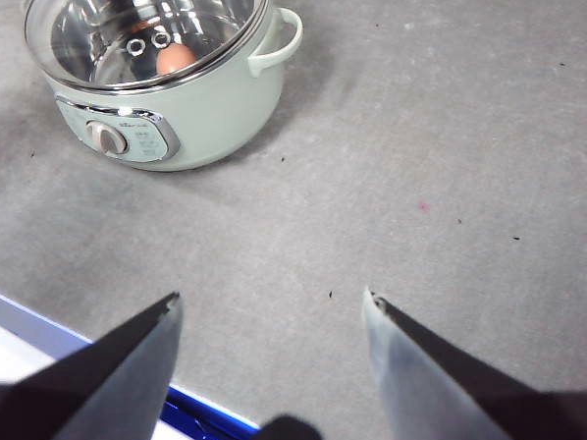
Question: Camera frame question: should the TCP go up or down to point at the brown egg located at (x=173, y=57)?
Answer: up

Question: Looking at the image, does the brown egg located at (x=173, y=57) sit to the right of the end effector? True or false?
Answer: false

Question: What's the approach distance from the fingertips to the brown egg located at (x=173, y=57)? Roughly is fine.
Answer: 0.41 m

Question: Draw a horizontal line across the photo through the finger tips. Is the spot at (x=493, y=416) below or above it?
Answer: below

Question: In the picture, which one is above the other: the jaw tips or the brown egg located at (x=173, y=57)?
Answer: the brown egg located at (x=173, y=57)

